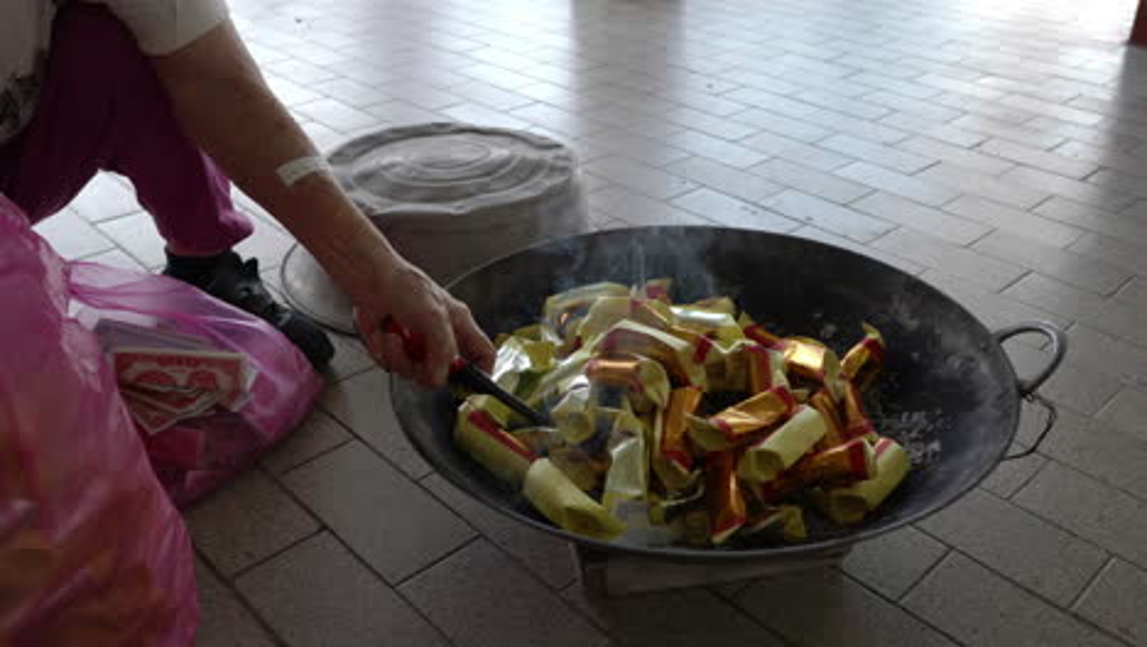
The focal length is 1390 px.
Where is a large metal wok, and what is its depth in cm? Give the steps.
Position in the image: (780, 297)
Endpoints: (398, 381), (1040, 381)
Size in pixels = 1040 - 398 = 642 px
True size ~ 62.8 cm
Distance from the camera = focal length * true size / size in pixels = 1390 * 62.8 / 642 = 136.0 cm
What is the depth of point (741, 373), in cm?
133.4
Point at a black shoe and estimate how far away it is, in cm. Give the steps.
Position in the image: (251, 297)
Endpoints: (167, 253), (332, 351)
Size in pixels = sqrt((332 - 167)**2 + (351 - 253)**2) = 192 px
True size ~ 22.6 cm
Distance from the camera = focal length * true size / size in pixels = 1390 * 22.6 / 192 = 163.6 cm
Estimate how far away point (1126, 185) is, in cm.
211.2
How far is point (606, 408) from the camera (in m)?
1.273
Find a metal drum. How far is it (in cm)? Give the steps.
Position in the image: (444, 202)
Endpoints: (287, 253), (574, 160)
Size in pixels = sqrt((574 - 287)**2 + (253 - 160)**2) = 302 px
True size ~ 37.3 cm
Distance from the camera = focal length * true size / size in pixels = 1390 * 37.3 / 302 = 171.7 cm
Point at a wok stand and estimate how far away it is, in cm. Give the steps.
Position in the image: (685, 572)
Endpoints: (579, 574), (846, 555)
Size in pixels = sqrt((846 - 579)**2 + (574 - 555)**2) = 268 px
True size ~ 23.9 cm
Distance from the camera = focal length * true size / size in pixels = 1390 * 23.9 / 268 = 124.0 cm
